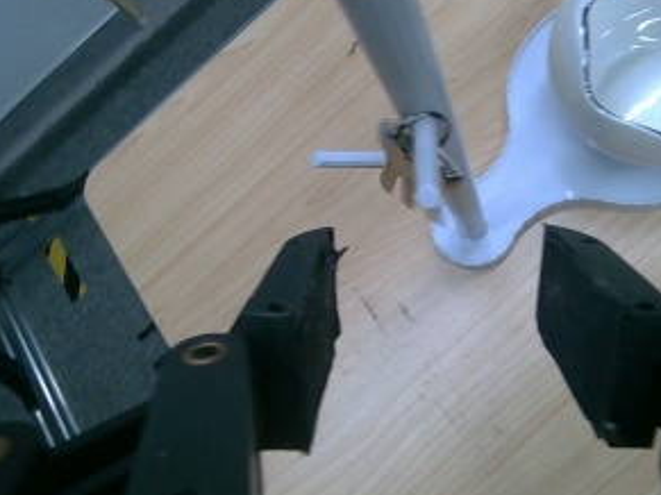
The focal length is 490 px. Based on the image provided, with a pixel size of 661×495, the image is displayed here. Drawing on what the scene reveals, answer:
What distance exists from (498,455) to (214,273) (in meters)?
0.26

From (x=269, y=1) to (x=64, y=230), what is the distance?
0.80 meters

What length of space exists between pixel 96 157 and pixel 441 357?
1.29 metres

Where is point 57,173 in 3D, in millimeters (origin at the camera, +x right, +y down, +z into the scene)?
(-728, -200, 1415)

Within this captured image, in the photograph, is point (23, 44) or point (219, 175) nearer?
point (219, 175)

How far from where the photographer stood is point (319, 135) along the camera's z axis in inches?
16.19

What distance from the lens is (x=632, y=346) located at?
0.07 m

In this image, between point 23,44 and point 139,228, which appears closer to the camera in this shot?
point 139,228

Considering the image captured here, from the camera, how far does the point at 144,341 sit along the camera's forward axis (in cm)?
121.1

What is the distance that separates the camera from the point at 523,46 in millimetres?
349

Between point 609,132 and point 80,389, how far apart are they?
1307 millimetres

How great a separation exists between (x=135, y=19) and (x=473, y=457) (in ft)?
4.75

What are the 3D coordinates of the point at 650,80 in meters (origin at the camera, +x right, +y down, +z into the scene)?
(0.215, -0.113, 0.306)

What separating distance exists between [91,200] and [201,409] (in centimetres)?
47.7

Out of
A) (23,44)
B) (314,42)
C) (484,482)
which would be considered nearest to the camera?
(484,482)

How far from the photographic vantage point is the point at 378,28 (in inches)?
5.16

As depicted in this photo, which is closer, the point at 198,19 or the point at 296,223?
the point at 296,223

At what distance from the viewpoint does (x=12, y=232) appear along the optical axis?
1446 mm

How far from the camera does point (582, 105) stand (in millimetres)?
256

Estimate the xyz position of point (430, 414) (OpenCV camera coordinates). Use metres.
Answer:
(0.069, 0.114, 0.332)

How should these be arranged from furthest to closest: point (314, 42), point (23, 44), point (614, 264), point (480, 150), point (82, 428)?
point (23, 44) → point (82, 428) → point (314, 42) → point (480, 150) → point (614, 264)

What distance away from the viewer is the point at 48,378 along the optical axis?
1.29 meters

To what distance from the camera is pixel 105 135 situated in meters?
1.38
